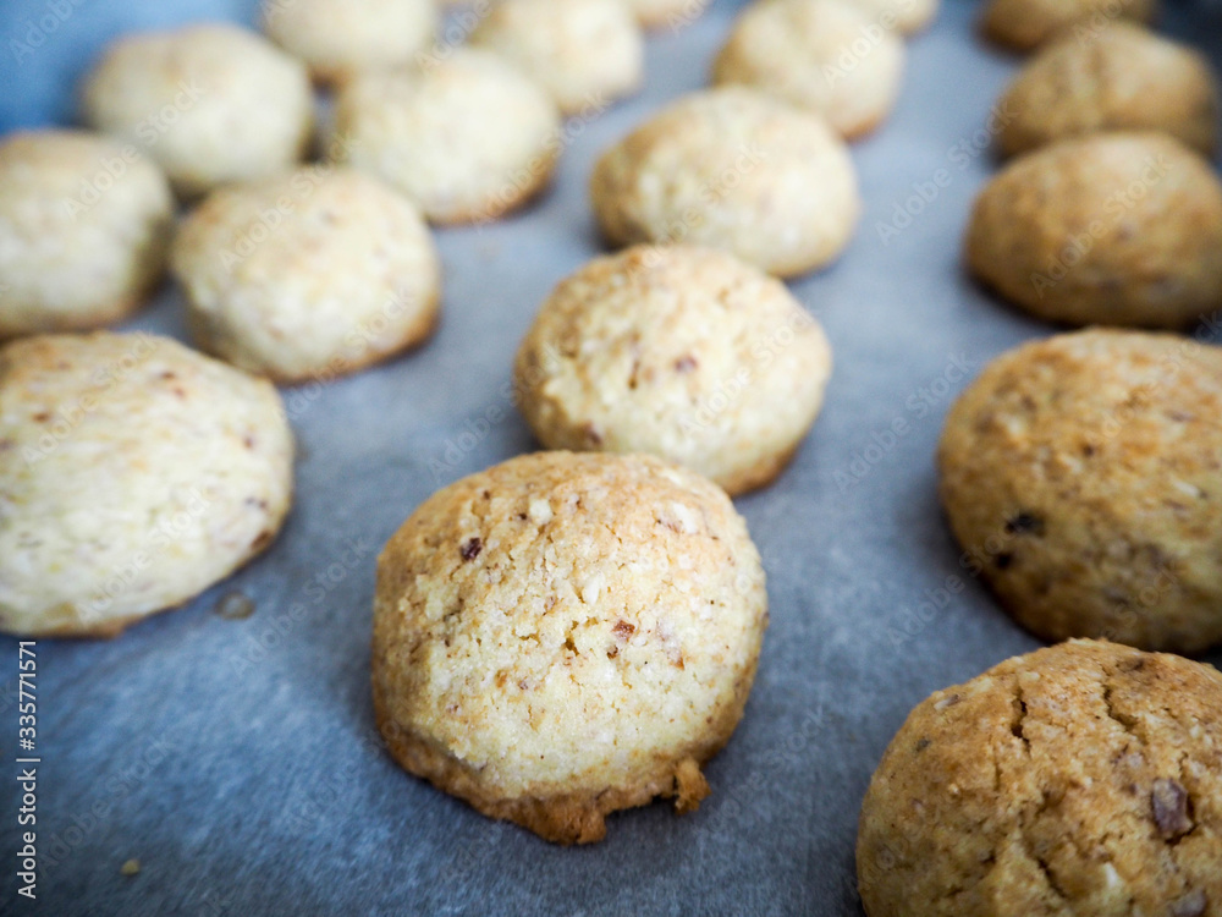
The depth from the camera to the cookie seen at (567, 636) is 0.109 m.
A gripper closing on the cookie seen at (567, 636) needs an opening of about 0.041 m.
